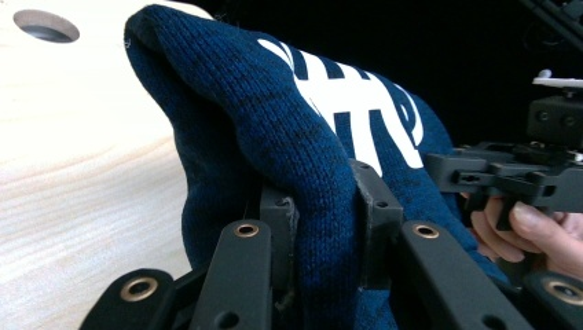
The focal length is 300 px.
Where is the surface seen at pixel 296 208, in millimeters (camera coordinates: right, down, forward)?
(1, 12, 82)

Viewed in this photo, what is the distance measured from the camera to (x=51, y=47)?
0.907ft

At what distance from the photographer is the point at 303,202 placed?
0.265 ft

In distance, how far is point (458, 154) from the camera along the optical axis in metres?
0.222

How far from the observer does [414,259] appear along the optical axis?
0.204ft

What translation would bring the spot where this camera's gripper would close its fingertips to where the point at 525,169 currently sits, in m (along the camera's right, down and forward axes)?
(0.142, -0.004, 0.078)

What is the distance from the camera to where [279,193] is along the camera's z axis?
0.084 metres

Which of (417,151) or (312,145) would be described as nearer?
(312,145)

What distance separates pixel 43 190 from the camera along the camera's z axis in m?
0.199

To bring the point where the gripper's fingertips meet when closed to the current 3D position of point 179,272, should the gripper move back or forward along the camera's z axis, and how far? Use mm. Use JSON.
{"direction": "forward", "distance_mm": 100}

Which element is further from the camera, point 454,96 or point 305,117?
point 454,96

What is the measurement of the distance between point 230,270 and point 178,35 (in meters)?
0.062

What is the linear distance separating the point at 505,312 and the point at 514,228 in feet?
0.699

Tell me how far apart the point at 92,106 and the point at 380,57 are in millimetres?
1092

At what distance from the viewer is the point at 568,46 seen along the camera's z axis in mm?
843

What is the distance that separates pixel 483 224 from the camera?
0.253m

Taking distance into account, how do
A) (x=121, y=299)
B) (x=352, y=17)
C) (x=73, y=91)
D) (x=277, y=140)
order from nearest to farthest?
(x=121, y=299)
(x=277, y=140)
(x=73, y=91)
(x=352, y=17)

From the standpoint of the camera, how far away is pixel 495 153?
9.06 inches

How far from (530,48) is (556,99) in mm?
890

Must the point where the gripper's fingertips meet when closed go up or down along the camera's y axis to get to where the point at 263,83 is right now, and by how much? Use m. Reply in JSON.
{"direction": "up", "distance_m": 0.029}

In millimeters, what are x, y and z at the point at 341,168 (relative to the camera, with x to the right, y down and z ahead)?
(14, 1, 82)

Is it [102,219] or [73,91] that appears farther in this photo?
[73,91]

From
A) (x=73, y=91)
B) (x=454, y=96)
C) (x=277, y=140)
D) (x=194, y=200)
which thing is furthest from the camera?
(x=454, y=96)

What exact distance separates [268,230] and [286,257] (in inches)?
0.50

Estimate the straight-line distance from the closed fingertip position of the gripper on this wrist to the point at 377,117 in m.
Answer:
0.079

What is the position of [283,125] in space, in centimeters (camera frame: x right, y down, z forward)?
(-0.2, -1.0, 7.9)

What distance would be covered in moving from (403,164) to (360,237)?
103 mm
